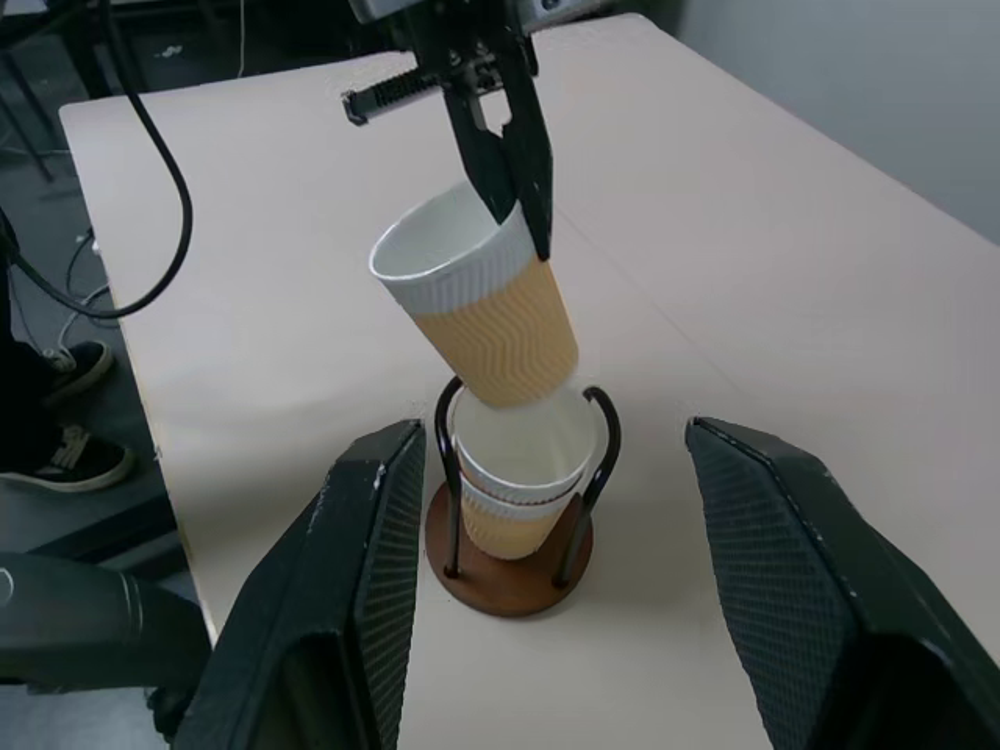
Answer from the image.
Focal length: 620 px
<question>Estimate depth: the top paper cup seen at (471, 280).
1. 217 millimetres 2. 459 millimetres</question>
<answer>1</answer>
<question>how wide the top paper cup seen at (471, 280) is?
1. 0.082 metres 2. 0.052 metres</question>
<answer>2</answer>
